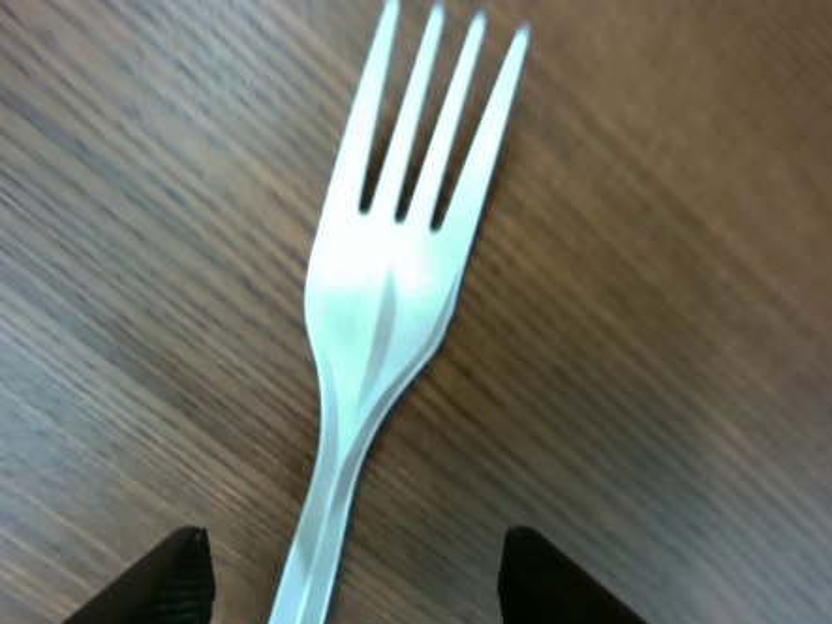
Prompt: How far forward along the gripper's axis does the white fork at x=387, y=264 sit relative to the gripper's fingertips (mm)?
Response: 31 mm

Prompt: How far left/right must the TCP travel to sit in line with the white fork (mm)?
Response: right 5 mm

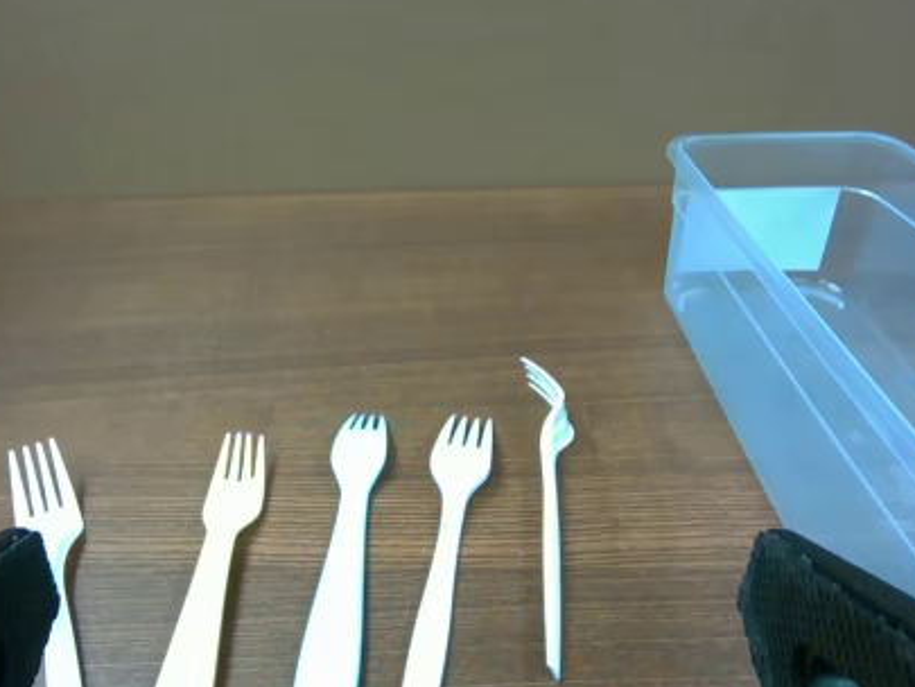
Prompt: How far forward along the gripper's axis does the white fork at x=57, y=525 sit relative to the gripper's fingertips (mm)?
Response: 174 mm

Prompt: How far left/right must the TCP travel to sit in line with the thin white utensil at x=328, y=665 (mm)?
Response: left 26 mm

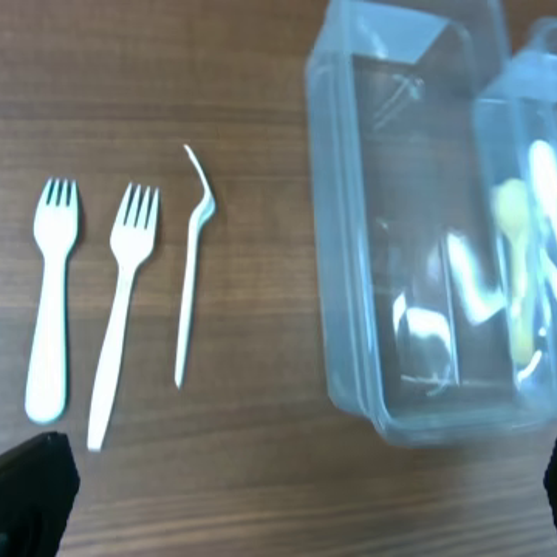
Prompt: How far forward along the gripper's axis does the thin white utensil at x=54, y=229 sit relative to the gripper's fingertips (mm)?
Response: 235 mm

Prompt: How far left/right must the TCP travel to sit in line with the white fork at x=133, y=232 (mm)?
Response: left 122 mm

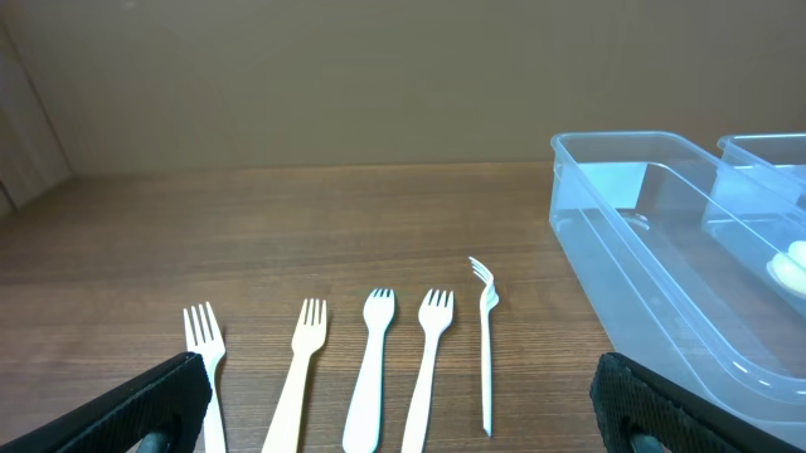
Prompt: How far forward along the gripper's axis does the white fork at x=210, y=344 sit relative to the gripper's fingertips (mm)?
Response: 180 mm

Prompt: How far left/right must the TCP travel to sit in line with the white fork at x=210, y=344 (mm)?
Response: left 154 mm

